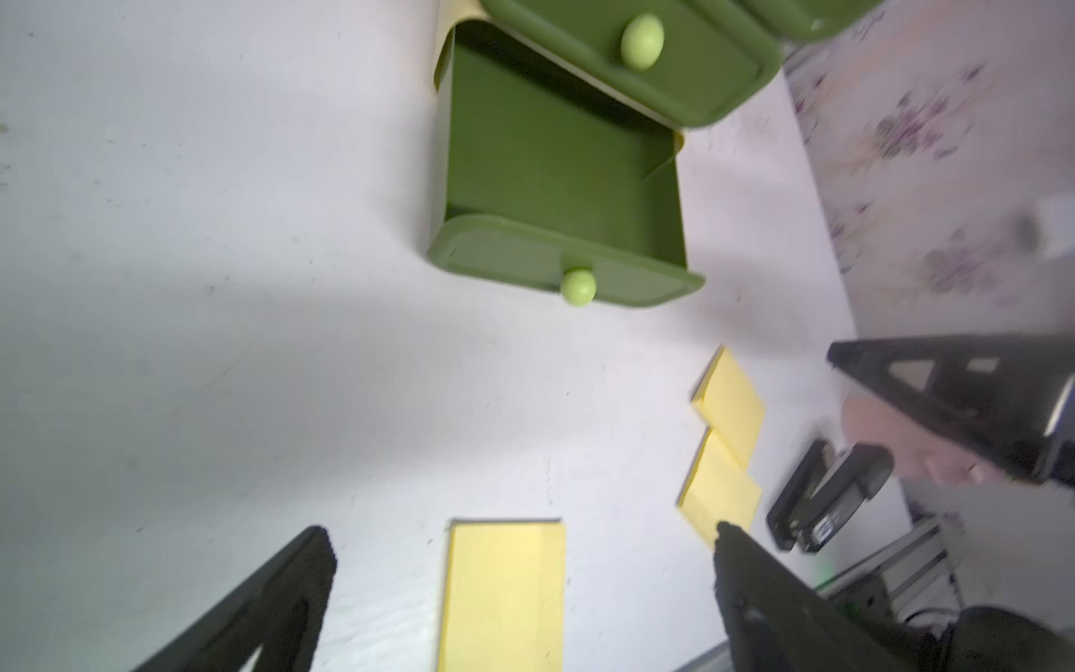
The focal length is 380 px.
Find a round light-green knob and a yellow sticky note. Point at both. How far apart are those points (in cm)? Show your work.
Round light-green knob: pixel (644, 36), depth ≈ 20.7 cm
Yellow sticky note: pixel (501, 628), depth ≈ 21.4 cm
Difference in the image plane ≈ 32.0 cm
Depth difference = 21.4 - 20.7 = 0.7 cm
Straight-line distance = √(difference in the image plane² + depth difference²) = √(32.0² + 0.7²) = 32.0 cm
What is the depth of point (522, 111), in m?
0.309
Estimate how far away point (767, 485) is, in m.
0.367
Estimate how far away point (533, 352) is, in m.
0.269
